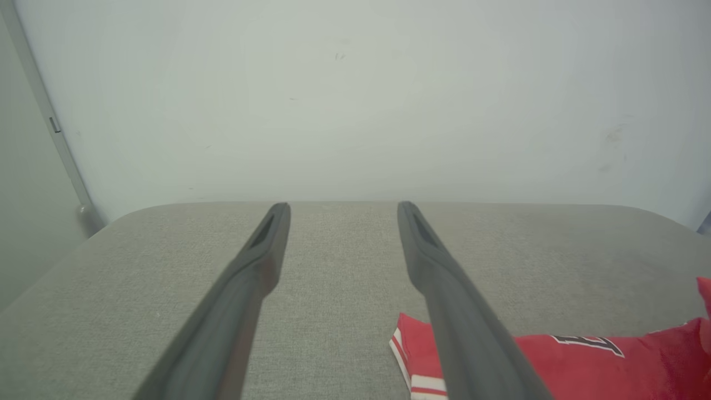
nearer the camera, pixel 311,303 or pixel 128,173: pixel 311,303
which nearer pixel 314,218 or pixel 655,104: pixel 314,218
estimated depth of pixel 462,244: 39.6 centimeters
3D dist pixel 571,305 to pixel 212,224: 49.9 centimeters
